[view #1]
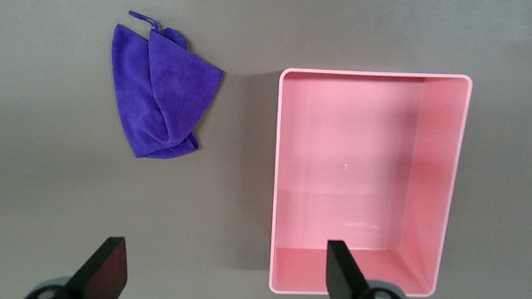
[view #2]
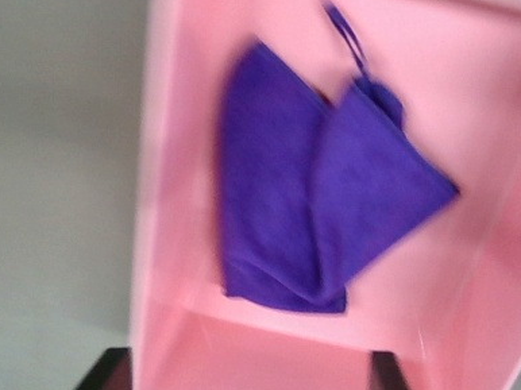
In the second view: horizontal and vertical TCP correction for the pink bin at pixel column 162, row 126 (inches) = 2.2 to the left, 3.0 up
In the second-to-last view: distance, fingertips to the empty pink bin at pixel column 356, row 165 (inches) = 16.7
